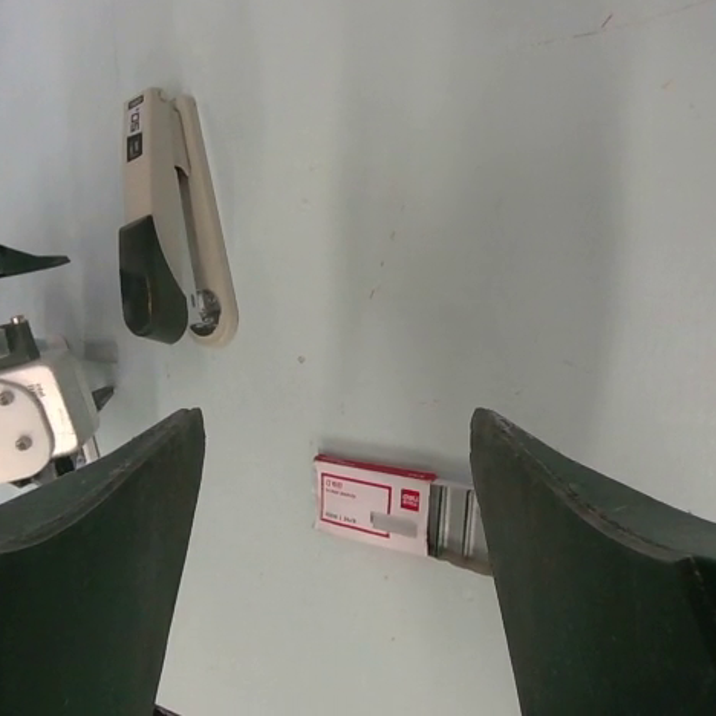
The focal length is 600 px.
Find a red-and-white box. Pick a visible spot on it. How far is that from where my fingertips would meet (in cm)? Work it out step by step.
Where the fingertips would meet: pixel (335, 420), depth ~ 14.9 cm
Red-and-white box: pixel (369, 502), depth ~ 30.2 cm
Ahead = object depth - fingertip depth = 30.2 - 14.9 = 15.3 cm
Right of the fingertips ~ 1.6 cm
Down from the fingertips ~ 5.9 cm
Straight-line distance = sqrt(ahead**2 + right**2 + down**2) = sqrt(15.3**2 + 1.6**2 + 5.9**2) = 16.5 cm
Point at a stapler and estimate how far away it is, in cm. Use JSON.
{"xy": [175, 276], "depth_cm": 31.9}
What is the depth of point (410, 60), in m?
0.288
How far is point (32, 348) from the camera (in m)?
0.246
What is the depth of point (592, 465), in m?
0.257
